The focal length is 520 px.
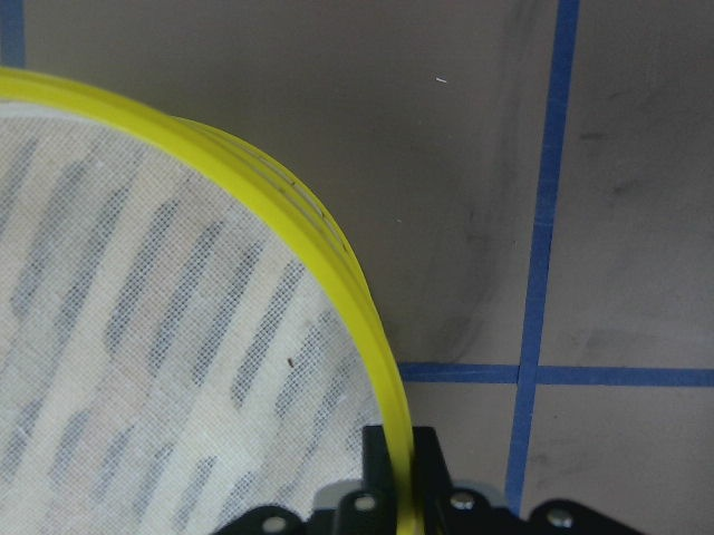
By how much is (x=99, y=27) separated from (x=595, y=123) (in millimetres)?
222

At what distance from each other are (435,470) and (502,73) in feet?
0.587

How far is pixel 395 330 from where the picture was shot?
0.250m

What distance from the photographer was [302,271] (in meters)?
0.173

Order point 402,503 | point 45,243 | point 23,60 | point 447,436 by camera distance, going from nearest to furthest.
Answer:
point 402,503
point 45,243
point 23,60
point 447,436

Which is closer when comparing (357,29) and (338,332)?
(338,332)

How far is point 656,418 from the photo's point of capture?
270 mm

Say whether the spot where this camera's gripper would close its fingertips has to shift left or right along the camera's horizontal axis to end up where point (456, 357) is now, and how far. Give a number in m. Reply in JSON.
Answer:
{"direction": "right", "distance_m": 0.036}

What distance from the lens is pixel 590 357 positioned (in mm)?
261

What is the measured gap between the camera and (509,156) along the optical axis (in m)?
0.239

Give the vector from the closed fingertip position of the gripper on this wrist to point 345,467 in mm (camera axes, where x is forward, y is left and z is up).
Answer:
(19, 17, -11)

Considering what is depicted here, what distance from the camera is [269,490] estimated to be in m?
0.180

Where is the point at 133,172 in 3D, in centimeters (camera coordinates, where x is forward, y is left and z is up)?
(16.5, 7.2, 3.1)

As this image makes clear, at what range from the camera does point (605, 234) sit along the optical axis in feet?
0.819

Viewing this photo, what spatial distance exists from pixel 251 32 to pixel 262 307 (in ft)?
0.407

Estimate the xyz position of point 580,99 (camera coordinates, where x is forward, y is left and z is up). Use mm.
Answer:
(237, -102, 78)

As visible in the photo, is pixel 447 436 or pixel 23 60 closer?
pixel 23 60

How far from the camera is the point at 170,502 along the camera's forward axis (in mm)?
184

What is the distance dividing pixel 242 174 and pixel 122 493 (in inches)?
5.30

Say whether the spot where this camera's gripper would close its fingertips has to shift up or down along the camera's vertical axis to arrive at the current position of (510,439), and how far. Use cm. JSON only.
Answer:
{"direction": "down", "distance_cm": 3.0}

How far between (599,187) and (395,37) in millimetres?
118

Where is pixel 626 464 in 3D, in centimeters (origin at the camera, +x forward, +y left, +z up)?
(27.3, -14.2, -10.3)

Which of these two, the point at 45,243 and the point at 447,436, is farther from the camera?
the point at 447,436

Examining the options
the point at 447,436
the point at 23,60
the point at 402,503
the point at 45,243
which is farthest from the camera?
the point at 447,436

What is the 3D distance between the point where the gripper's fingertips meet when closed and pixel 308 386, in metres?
0.038

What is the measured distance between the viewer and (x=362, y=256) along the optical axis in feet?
0.796

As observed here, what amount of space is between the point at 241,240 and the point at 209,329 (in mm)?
33
